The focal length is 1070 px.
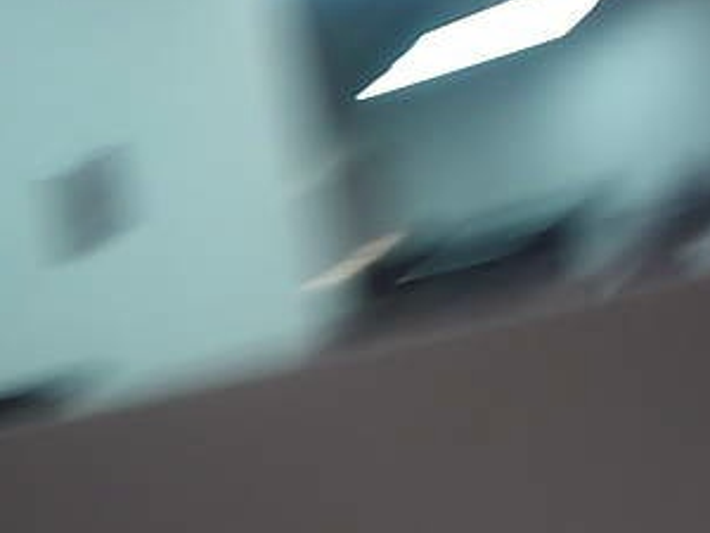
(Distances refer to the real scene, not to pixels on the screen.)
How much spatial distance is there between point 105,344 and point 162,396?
1528 mm

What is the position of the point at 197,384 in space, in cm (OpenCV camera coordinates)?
(-12.9, 9.7, 87.3)

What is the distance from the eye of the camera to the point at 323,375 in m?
0.848

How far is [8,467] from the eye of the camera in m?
0.913

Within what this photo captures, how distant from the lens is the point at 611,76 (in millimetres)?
3836

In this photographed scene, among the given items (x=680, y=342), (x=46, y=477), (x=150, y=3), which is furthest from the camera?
(x=150, y=3)

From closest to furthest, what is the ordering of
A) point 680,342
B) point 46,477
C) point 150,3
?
point 680,342 < point 46,477 < point 150,3

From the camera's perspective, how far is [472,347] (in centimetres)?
82.1

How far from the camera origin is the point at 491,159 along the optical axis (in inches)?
154.99

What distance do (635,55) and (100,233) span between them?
2180mm

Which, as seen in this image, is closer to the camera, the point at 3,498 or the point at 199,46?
the point at 3,498

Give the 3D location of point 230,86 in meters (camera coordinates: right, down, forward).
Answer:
(-0.282, -0.408, 2.439)

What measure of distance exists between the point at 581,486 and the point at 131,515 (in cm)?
36.5

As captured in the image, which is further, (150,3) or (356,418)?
(150,3)

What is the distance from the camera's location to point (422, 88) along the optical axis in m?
3.984

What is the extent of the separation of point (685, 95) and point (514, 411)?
3179 mm

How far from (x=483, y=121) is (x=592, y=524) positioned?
3235 millimetres

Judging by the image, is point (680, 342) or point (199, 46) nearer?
point (680, 342)

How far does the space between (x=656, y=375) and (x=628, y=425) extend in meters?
0.041

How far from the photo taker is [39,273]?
236.7 cm

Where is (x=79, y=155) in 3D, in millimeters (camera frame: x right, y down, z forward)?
(-622, -252, 2397)

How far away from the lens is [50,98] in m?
2.405

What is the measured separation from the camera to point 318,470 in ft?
2.781
